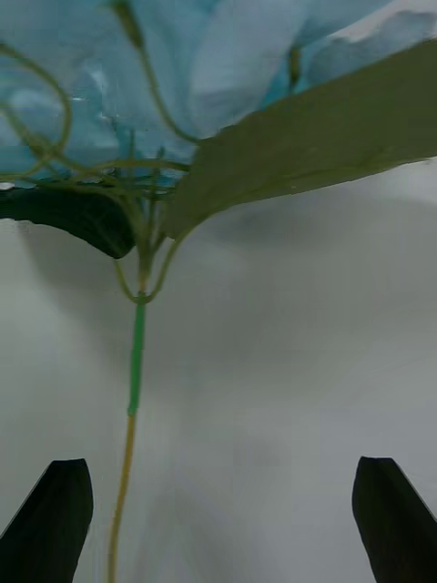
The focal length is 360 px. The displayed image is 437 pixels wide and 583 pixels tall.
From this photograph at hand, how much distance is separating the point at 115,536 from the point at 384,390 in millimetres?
138

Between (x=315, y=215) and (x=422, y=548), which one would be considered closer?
(x=422, y=548)

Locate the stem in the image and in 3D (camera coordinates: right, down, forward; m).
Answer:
(135,363), at (-0.038, 0.034, 0.171)

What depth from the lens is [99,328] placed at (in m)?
0.18

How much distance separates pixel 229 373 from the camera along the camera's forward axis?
0.16 m

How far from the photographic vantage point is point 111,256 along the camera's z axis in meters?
0.18

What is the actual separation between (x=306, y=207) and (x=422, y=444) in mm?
107

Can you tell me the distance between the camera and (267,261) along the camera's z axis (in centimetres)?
16.1

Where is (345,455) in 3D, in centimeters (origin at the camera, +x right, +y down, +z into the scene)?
(5.3, 6.6, 14.4)

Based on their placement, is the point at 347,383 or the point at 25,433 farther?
the point at 25,433

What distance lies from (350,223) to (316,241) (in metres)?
0.02

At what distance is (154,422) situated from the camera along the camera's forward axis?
0.17 meters

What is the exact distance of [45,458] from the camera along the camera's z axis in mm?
178

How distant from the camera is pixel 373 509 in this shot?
89mm

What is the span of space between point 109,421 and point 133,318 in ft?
0.17

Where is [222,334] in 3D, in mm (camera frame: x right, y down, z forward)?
(4, 19, 162)

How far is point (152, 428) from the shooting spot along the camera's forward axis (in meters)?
0.17

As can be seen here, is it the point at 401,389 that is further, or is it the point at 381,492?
the point at 401,389
